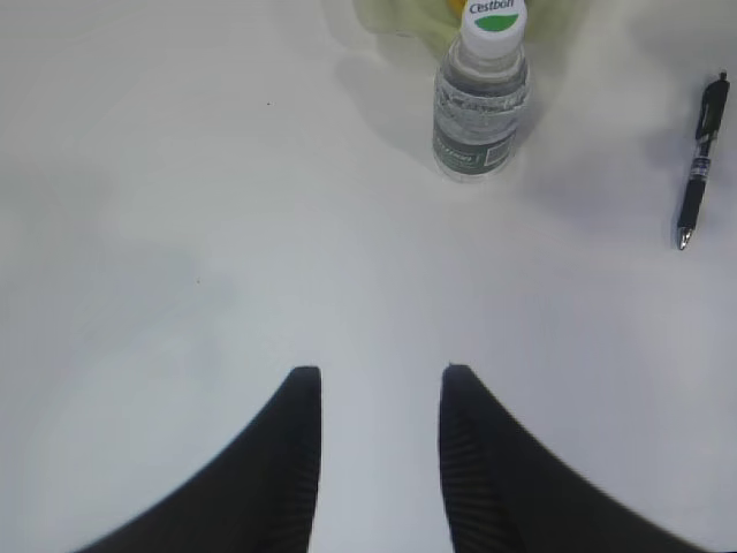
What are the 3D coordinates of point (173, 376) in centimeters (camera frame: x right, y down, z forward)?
(-15.1, 9.1, 44.1)

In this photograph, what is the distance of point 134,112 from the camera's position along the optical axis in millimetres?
497

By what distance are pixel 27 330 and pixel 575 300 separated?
0.432m

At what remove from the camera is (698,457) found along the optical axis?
385 millimetres

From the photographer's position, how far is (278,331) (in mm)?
439

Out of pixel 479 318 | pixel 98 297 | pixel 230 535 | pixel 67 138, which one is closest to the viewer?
pixel 230 535

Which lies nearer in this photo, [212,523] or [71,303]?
[212,523]

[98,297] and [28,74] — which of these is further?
[28,74]

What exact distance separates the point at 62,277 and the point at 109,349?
0.249 feet

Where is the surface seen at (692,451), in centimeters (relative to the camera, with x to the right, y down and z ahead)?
(21.9, 13.0, 38.7)

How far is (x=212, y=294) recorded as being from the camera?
451 mm

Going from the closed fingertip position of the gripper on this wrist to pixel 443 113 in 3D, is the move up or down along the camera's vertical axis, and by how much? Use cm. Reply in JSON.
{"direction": "up", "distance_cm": 12.3}

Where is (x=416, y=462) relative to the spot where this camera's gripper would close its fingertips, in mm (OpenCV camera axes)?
(32, 114, 285)

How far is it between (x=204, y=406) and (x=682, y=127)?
42.3cm

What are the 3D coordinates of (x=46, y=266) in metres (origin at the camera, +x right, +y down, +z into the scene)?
(-0.267, 0.007, 0.474)

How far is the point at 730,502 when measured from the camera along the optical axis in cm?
37.7

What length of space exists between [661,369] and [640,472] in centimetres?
7.2

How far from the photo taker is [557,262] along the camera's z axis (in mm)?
426

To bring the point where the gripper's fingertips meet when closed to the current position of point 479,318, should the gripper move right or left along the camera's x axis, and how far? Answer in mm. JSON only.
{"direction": "right", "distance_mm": 81}

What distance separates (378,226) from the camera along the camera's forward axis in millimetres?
448

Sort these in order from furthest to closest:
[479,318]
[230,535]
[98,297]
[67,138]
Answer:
[67,138], [98,297], [479,318], [230,535]

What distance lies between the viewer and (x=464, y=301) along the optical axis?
42.7 cm

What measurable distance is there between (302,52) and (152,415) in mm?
322

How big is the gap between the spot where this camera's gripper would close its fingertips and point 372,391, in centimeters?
30.7

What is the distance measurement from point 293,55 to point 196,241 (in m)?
0.180

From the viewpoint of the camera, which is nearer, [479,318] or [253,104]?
[479,318]

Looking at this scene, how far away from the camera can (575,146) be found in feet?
1.459
